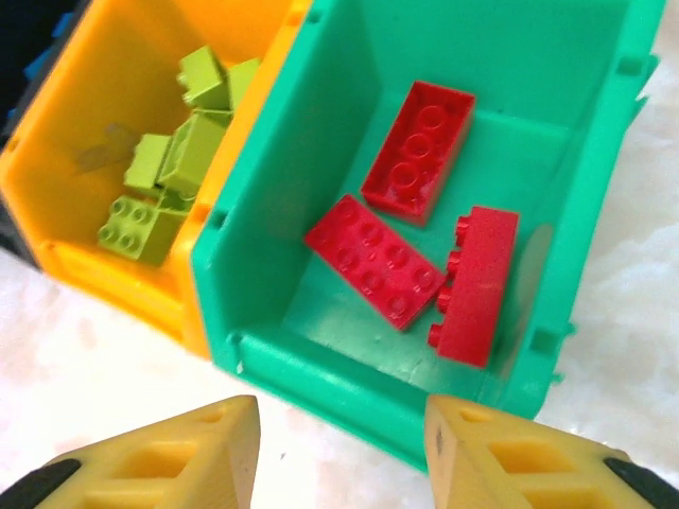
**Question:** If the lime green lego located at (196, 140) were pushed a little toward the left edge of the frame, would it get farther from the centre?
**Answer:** yes

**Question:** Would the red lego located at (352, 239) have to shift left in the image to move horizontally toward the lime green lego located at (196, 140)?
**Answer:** yes

